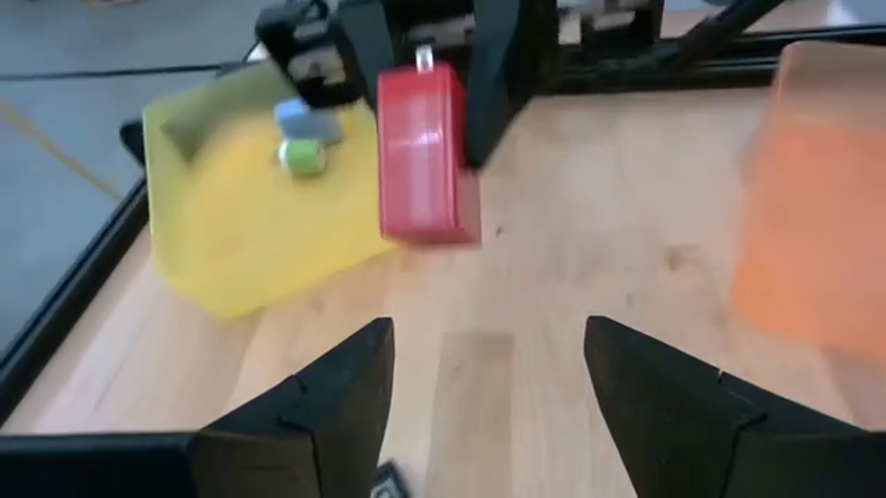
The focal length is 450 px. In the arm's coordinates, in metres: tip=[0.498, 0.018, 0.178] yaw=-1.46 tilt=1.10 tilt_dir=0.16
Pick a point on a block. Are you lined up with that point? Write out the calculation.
Block: at (420, 152)
Going straight down, the gripper lands: below the image
Error right in the image ≈ -0.017 m
Error up in the image ≈ 0.060 m
Image right, in the arm's axes = (cos(yaw), sin(yaw)) = (cos(-1.46), sin(-1.46)) = (0.111, -0.994)
Image up, in the arm's axes = (-sin(yaw), cos(yaw)) = (0.994, 0.111)
Move = error right × image right + error up × image up = -0.017 × (0.111, -0.994) + 0.060 × (0.994, 0.111) = (0.058, 0.024) m
New position = tip + move = (0.498, 0.018) + (0.058, 0.024) = (0.556, 0.042) m
Length of the move = √(0.058² + 0.024²) = 0.063 m
Lined up (within 0.02 m)? 0.063 ≥ 0.02, so no
